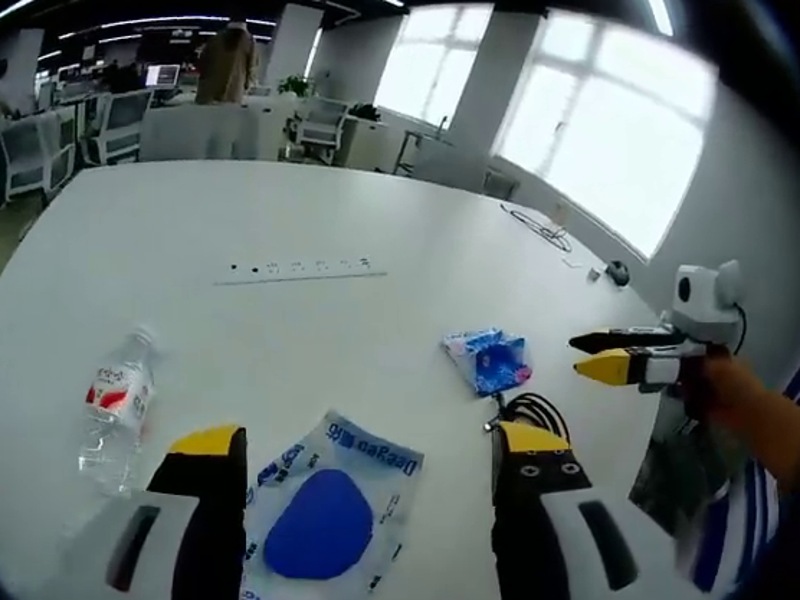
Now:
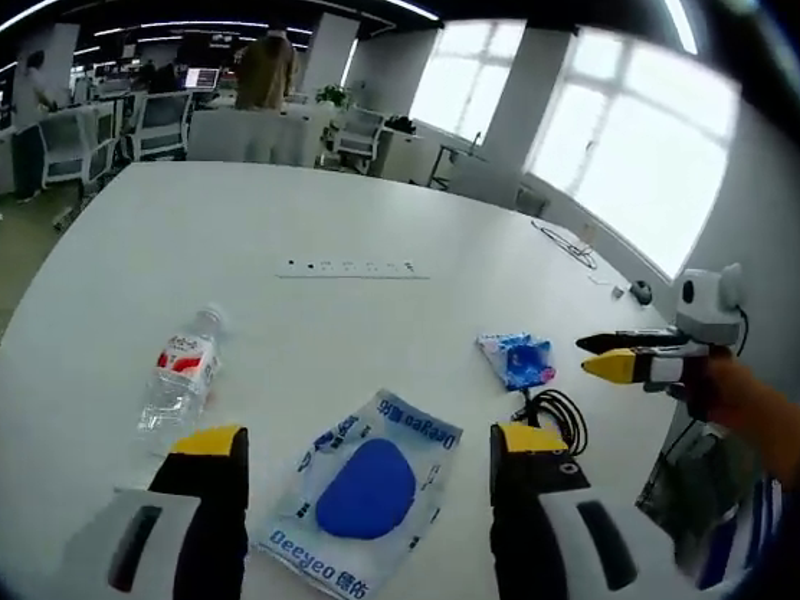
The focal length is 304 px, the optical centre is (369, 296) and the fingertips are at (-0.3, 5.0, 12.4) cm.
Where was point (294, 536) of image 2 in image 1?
[246, 577]
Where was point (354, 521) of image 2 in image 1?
[307, 561]
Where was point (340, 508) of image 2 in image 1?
[290, 548]
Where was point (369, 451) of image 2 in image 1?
[318, 483]
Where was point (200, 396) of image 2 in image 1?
[133, 429]
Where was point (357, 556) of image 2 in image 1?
[312, 598]
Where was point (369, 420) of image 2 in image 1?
[316, 448]
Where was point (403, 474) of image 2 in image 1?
[358, 507]
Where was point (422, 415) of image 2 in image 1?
[376, 440]
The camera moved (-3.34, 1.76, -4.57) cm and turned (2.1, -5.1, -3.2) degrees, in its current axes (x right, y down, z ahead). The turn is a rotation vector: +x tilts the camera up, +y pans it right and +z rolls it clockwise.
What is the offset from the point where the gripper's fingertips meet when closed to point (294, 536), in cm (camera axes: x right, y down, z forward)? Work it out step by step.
Same point in image 1: (246, 577)
Lens distortion: too large to triangulate
Depth by eye ~ 18.0 cm
Right of the camera ~ -6.0 cm
Down from the camera ~ 19.2 cm
Offset = (right, down, depth) - fingertips = (-6.0, 19.2, 18.0) - (-0.3, 5.0, 12.4) = (-5.7, 14.2, 5.6) cm
Between the fingers? no
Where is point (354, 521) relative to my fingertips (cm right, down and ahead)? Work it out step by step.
Same point in image 1: (307, 561)
Lens distortion: too large to triangulate
Depth by eye ~ 20.3 cm
Right of the camera ~ -1.3 cm
Down from the camera ~ 18.9 cm
Offset = (right, down, depth) - fingertips = (-1.3, 18.9, 20.3) - (-0.3, 5.0, 12.4) = (-1.0, 13.9, 7.9) cm
Between the fingers? no
